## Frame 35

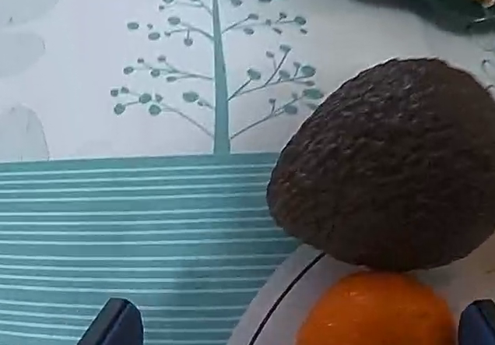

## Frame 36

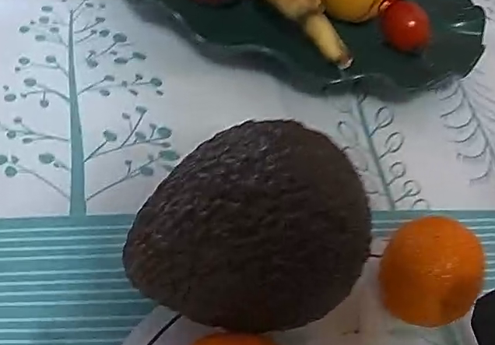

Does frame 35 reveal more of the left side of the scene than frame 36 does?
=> Yes.
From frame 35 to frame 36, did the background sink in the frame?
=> Yes.
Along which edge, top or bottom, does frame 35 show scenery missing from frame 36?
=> Bottom.
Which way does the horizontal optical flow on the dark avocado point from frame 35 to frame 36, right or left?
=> Left.
